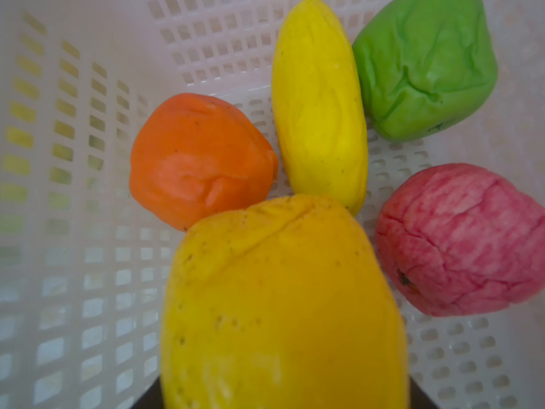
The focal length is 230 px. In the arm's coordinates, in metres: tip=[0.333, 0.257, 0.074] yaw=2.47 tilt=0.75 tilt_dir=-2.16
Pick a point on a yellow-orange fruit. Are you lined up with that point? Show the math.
Yellow-orange fruit: at (280, 303)
Going straight down, the gripper lands at: (279, 328)
Offset right in the picture ≈ 0.004 m
Offset up in the picture ≈ 0.015 m
Picture right, in the arm's axes = (cos(yaw), sin(yaw)) = (cos(2.47), sin(2.47)) = (-0.783, 0.622)
Picture up, in the arm's axes = (-sin(yaw), cos(yaw)) = (-0.622, -0.783)
Move = offset right × picture right + offset up × picture up = 0.004 × (-0.783, 0.622) + 0.015 × (-0.622, -0.783) = (-0.012, -0.009) m
Goal = tip + move = (0.333, 0.257) + (-0.012, -0.009) = (0.321, 0.248) m
Length of the move = √((-0.012)² + (-0.009)²) = 0.015 m
Lined up (within 0.02 m)? 0.015 < 0.02, so yes
